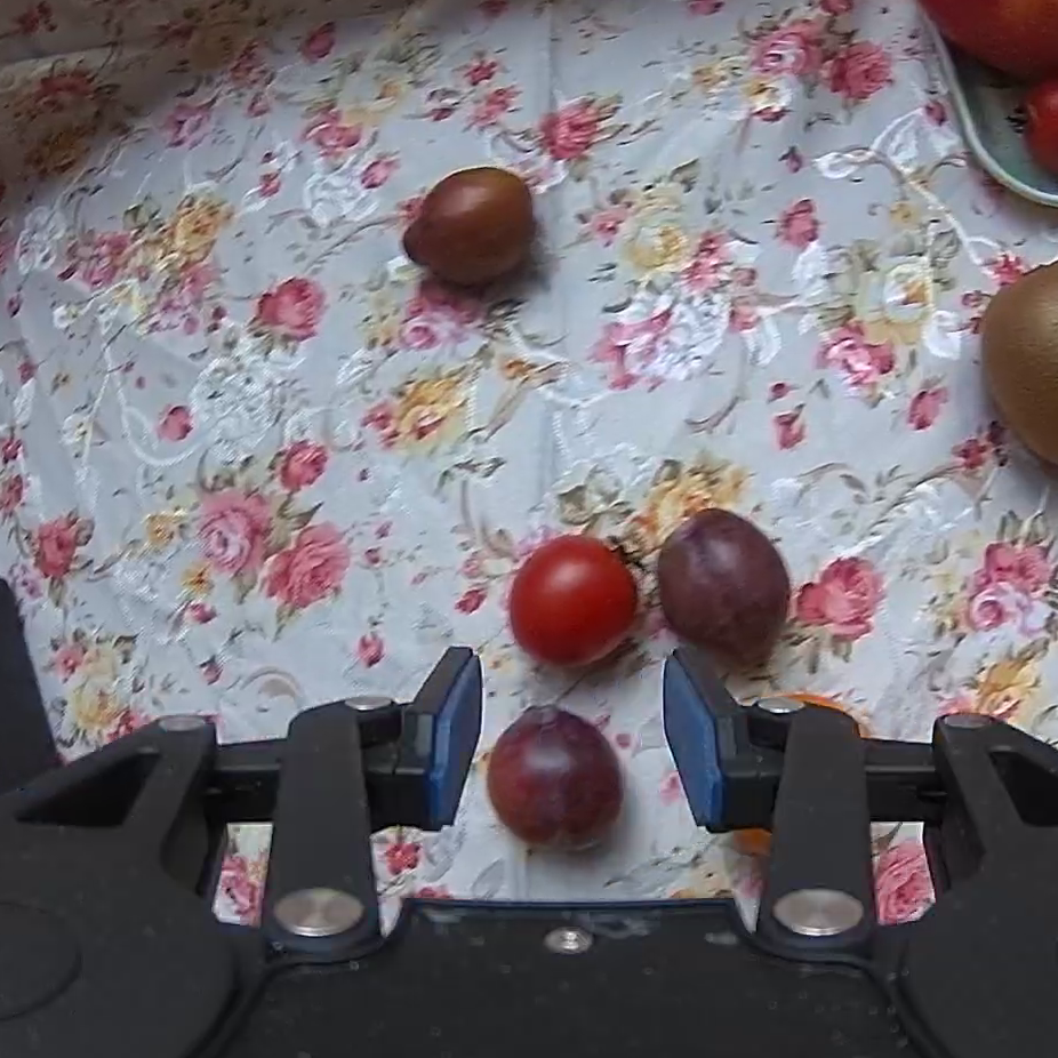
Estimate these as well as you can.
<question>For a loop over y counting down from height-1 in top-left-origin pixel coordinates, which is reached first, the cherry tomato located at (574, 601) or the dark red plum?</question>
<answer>the dark red plum</answer>
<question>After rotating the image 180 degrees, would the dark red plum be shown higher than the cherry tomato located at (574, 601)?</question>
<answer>yes</answer>
